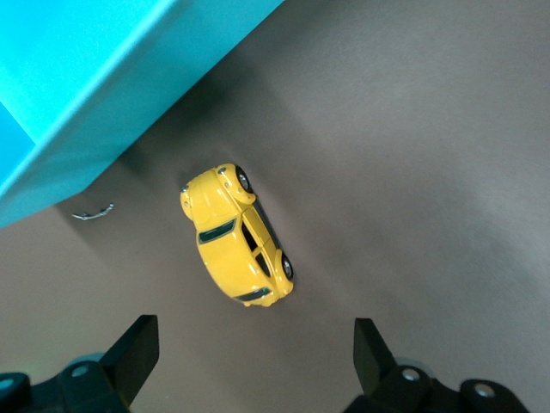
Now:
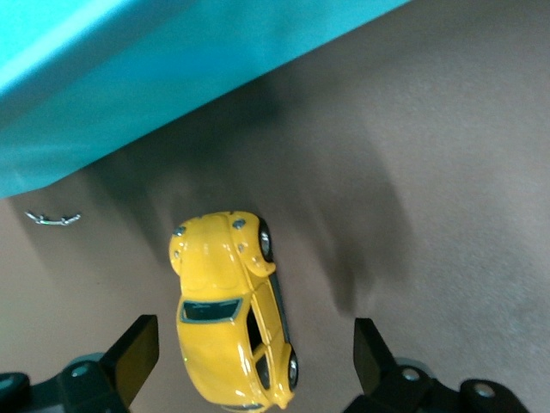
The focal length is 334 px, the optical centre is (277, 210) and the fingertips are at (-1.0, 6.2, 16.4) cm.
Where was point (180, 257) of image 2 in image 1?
[189, 205]
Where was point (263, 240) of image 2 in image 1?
[242, 179]
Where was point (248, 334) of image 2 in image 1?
[245, 238]
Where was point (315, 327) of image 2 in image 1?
[298, 239]
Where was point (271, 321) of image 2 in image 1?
[260, 231]
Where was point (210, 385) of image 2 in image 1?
[227, 281]
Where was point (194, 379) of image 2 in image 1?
[216, 279]
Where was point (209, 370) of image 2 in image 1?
[224, 269]
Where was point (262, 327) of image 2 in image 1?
[254, 234]
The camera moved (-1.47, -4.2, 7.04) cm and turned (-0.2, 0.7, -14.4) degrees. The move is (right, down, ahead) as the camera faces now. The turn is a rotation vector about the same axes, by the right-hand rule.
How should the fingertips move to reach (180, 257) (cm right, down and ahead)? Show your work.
In image 1: (189, 205)
Lens distortion: small
Without the rotation = (189, 205) rotated by (0.2, -0.7, 14.4) degrees = (189, 182)
Disparity in y = 182 - 257 = -75 px
Pixels from centre = 182 - 210 = -28 px
Depth = (focal length * move down - pixels from centre * move ahead) / disparity = (334 * (-4.2) - (-28) * 7.04) / (-75) = (-1402.8 - (-197.12)) / (-75) = -1205.68 / (-75) = 16.1 cm
Right of the camera = (x - centre x) * depth / focal length = (180 - 277) * 16.1 / 334 = -4.7 cm
Down from the camera = (y - centre y) * depth / focal length = (257 - 210) * 16.1 / 334 = 2.3 cm
Offset = (right, down, depth) - fingertips = (-4.7, 2.3, 16.1) - (-1.0, 6.2, 16.4) = (-3.7, -3.9, -0.3) cm
Between the fingers? no
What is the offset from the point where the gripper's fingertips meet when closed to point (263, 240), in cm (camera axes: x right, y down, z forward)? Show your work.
In image 1: (242, 179)
Lens distortion: small
Without the rotation = (242, 179) rotated by (0.2, -0.7, 14.4) degrees = (247, 170)
Disparity in y = 170 - 240 = -70 px
Pixels from centre = 170 - 210 = -40 px
Depth = (focal length * move down - pixels from centre * move ahead) / disparity = (334 * (-4.2) - (-40) * 7.04) / (-70) = (-1402.8 - (-281.6)) / (-70) = -1121.2 / (-70) = 16.0 cm
Right of the camera = (x - centre x) * depth / focal length = (263 - 277) * 16.0 / 334 = -0.7 cm
Down from the camera = (y - centre y) * depth / focal length = (240 - 210) * 16.0 / 334 = 1.4 cm
Offset = (right, down, depth) - fingertips = (-0.7, 1.4, 16.0) - (-1.0, 6.2, 16.4) = (0.3, -4.8, -0.4) cm
Between the fingers? no
